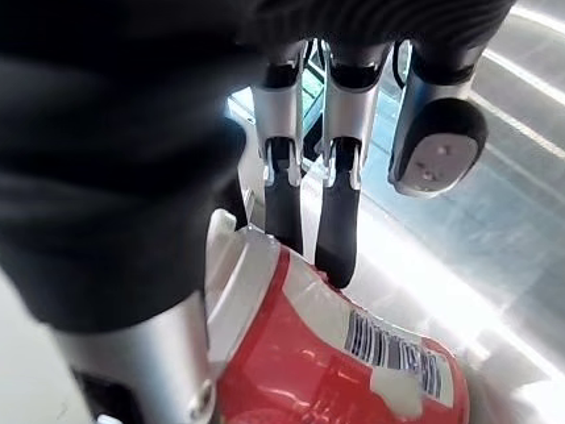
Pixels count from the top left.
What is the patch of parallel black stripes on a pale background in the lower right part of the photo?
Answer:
It is a barcode printed on the surface of a container.
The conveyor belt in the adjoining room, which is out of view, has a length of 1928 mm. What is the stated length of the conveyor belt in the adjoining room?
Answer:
1928 mm
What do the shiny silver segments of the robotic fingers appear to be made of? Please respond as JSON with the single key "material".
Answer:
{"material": "metal"}
The bottle seen at 339,394 vs the spot at 195,335, which is nearer the lens?
Answer:
spot at 195,335
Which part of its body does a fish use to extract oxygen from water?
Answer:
Its gills
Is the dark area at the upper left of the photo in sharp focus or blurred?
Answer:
The dark area at the upper left appears blurred.
